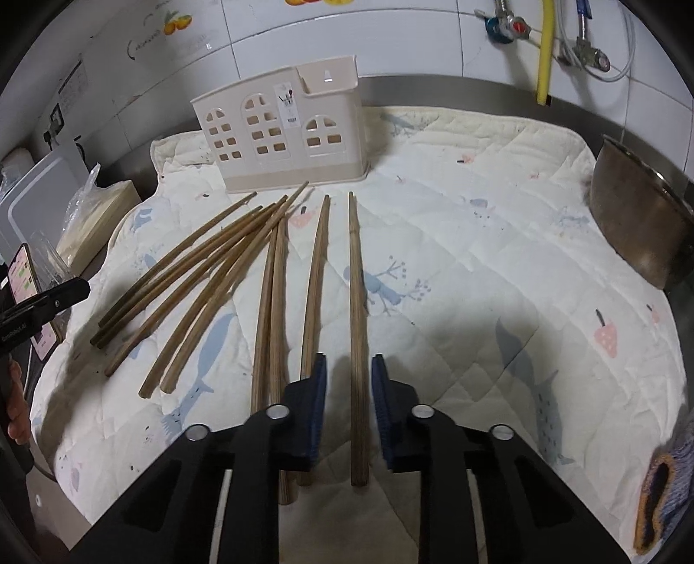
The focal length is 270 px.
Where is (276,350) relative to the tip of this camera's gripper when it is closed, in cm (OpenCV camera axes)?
(-4.1, -0.5, 2.0)

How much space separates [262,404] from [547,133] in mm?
452

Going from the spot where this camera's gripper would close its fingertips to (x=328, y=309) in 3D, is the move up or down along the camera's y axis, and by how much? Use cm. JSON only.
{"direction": "up", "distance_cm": 2.7}

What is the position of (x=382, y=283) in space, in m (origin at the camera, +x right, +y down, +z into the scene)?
(0.024, -0.008, 0.176)

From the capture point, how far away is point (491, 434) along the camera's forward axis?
6.3cm

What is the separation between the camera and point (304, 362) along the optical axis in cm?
14.4

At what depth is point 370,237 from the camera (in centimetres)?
20.9

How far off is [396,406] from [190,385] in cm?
13.3

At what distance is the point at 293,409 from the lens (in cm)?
8.1

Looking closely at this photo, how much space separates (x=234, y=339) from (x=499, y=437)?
156 millimetres

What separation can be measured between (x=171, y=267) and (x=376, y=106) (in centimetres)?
32.0

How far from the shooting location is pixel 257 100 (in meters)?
0.208

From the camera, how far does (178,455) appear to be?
5.3 cm

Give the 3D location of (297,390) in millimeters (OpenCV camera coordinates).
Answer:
(-18, 35, 92)

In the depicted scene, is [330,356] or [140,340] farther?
[140,340]

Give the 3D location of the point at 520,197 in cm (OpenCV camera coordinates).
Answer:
(18.6, -10.4, 22.7)

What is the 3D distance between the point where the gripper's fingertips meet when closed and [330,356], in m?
0.020

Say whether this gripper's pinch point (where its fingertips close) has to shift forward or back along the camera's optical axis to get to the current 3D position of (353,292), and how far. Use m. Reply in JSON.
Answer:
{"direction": "forward", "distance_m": 0.039}

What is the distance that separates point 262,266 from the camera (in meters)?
0.205

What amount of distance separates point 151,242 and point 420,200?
12.90 inches

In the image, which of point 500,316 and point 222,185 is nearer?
point 500,316

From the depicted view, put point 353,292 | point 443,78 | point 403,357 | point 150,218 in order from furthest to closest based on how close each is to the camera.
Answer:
point 150,218
point 443,78
point 353,292
point 403,357

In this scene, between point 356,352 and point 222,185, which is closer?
point 356,352

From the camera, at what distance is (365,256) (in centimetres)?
19.5

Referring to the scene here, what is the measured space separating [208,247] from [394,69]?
0.334 meters

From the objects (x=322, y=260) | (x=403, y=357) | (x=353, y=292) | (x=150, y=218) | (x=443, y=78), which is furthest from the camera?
(x=150, y=218)

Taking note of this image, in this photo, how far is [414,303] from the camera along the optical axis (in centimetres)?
16.1
